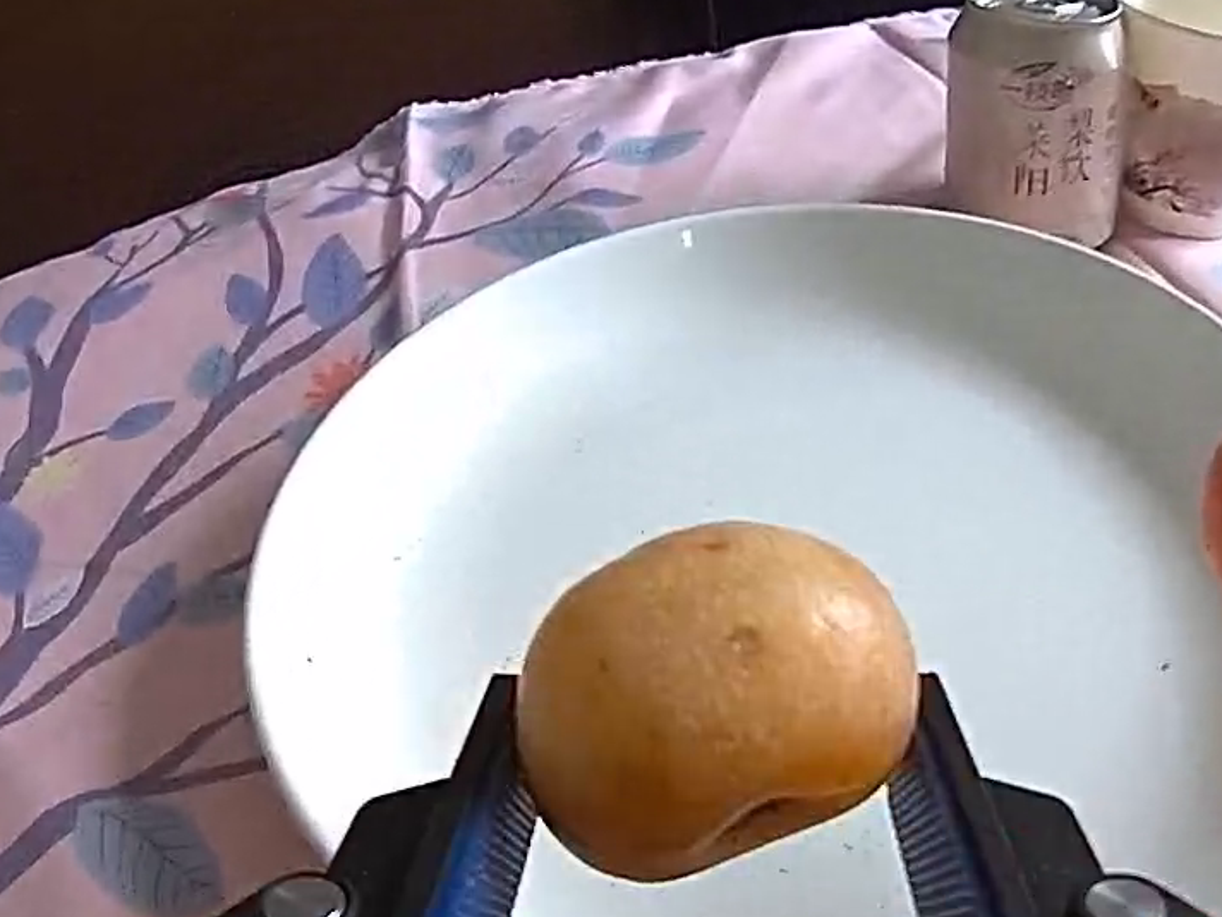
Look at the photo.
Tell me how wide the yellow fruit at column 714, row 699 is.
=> 3.9 cm
